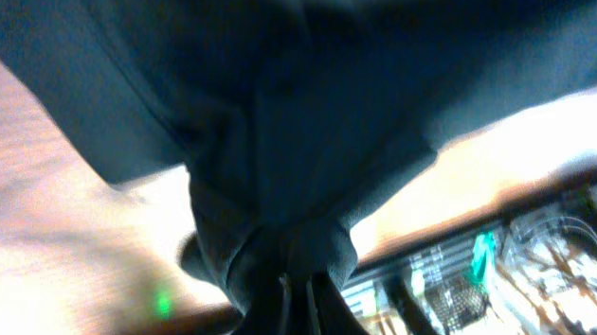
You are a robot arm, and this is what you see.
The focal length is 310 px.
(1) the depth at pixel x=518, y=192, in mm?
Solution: Roughly 376 millimetres.
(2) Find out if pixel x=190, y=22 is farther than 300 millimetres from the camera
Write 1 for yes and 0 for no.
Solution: 0
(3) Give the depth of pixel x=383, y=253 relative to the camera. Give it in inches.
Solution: Roughly 13.6 inches.
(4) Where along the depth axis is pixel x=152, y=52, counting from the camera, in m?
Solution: Roughly 0.169 metres.
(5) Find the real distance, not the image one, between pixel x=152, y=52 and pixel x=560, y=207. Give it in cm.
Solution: Roughly 46.0 centimetres.
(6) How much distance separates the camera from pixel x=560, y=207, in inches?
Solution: Roughly 14.5 inches.
